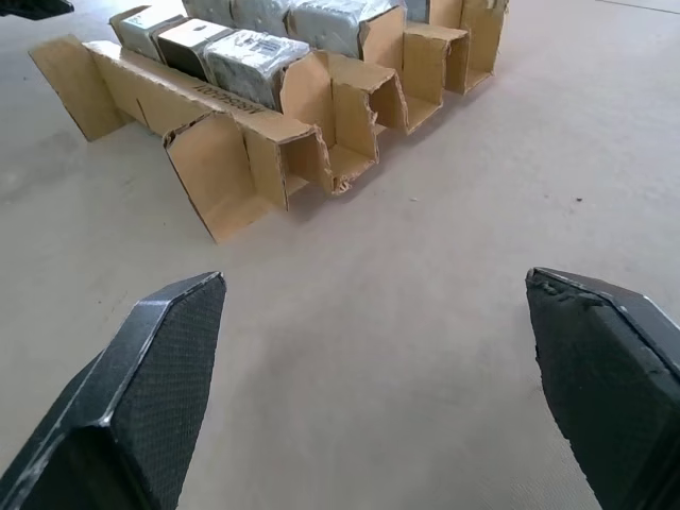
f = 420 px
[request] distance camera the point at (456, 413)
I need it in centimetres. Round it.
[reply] 11
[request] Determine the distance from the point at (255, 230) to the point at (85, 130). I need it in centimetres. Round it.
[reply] 14
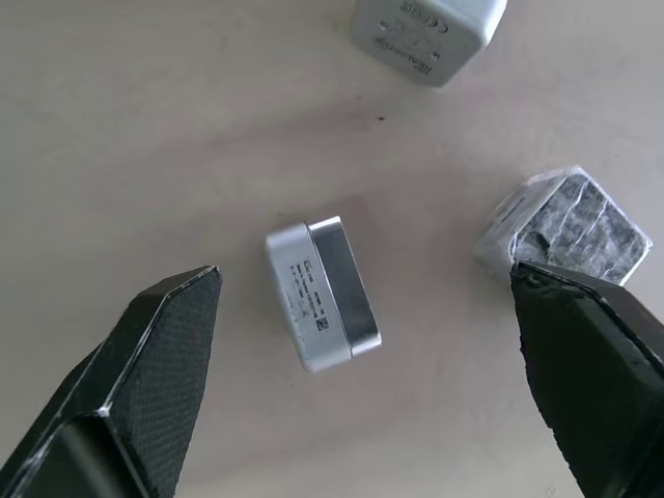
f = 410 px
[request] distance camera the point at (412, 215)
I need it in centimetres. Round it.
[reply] 15
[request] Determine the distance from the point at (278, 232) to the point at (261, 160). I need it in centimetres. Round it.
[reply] 4
